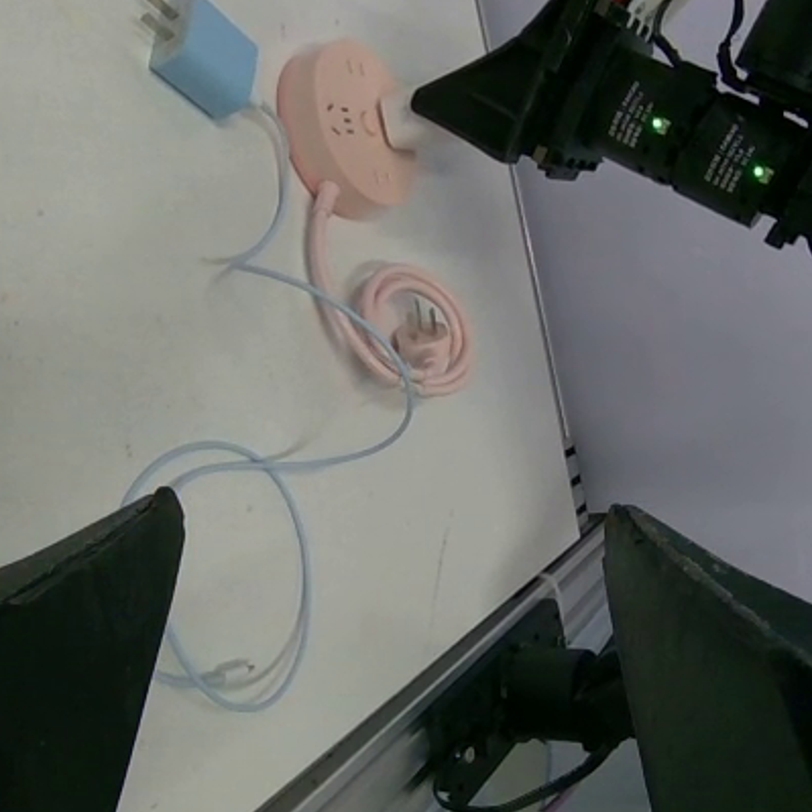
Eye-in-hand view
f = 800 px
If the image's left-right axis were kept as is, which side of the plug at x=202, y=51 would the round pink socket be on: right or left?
Right.
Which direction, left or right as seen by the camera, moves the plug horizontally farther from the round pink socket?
Left.
